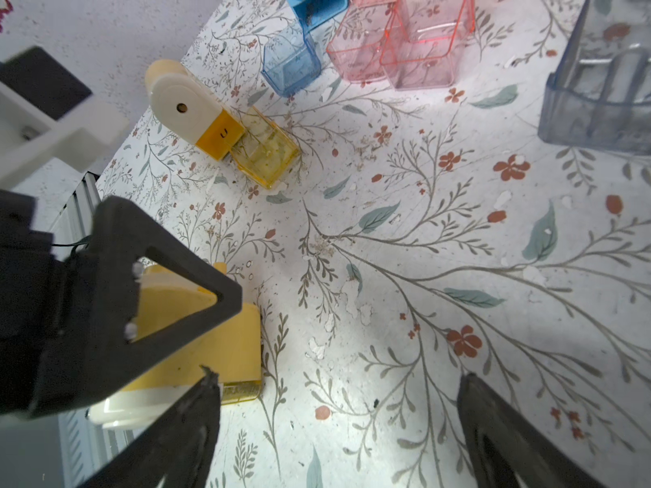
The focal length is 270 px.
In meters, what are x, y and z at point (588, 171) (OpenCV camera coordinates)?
(0.137, -0.035, 0.133)

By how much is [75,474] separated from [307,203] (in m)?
0.312

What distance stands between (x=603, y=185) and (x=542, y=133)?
0.124 feet

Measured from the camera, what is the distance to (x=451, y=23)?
21.0 centimetres

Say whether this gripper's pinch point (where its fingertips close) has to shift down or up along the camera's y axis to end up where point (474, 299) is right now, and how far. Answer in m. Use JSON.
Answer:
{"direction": "up", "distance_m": 0.022}

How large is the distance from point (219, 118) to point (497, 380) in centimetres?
30.4

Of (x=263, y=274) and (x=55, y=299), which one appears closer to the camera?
(x=55, y=299)

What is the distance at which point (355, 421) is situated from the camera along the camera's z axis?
0.508 feet

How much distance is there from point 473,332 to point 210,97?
28.6 centimetres

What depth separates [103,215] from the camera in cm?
10.4

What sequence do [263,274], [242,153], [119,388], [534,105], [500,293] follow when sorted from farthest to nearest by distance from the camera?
[242,153] → [263,274] → [534,105] → [500,293] → [119,388]

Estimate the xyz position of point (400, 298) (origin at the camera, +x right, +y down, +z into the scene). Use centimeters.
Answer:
(4.6, 3.0, 16.3)

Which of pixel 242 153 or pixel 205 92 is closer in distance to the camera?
pixel 205 92

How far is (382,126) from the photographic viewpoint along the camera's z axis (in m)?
0.212

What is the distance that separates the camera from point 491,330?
135mm

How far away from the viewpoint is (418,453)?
0.444 feet

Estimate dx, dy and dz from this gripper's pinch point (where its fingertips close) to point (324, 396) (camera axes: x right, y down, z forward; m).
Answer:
(-0.006, 0.038, 0.073)

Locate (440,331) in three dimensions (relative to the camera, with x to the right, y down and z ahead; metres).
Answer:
(0.063, 0.044, 0.147)

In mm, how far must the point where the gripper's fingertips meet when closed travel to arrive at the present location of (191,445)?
47

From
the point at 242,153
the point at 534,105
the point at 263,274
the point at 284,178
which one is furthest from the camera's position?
the point at 242,153

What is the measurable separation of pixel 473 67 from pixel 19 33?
625mm

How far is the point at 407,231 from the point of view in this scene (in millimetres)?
174

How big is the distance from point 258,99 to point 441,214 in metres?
0.257

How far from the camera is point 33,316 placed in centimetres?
9.7

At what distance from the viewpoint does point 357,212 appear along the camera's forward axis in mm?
199

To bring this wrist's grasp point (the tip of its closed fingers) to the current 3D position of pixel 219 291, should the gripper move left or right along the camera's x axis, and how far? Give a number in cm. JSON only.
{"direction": "left", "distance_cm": 6.1}

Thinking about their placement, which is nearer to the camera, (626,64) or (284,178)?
(626,64)
